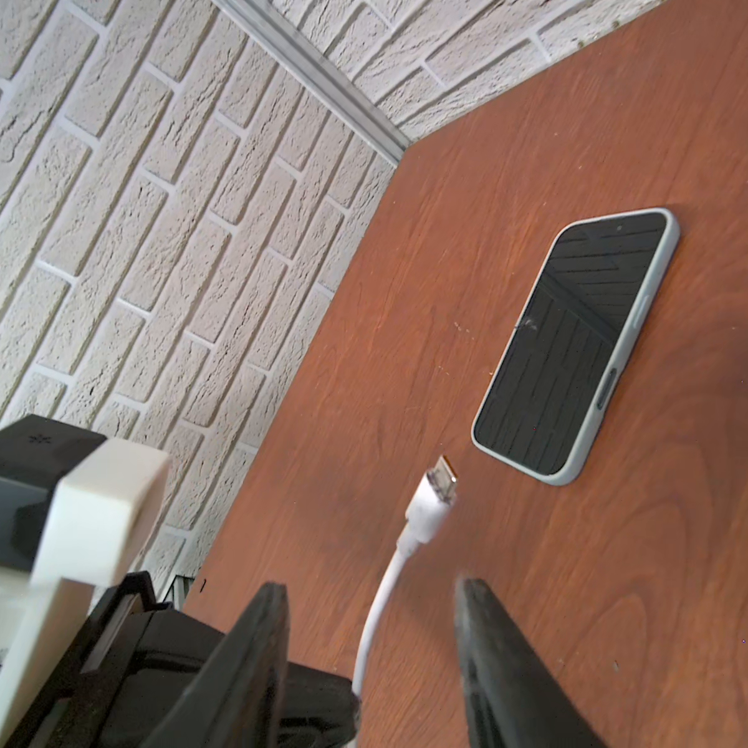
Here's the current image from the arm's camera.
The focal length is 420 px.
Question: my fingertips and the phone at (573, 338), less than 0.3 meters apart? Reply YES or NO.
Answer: YES

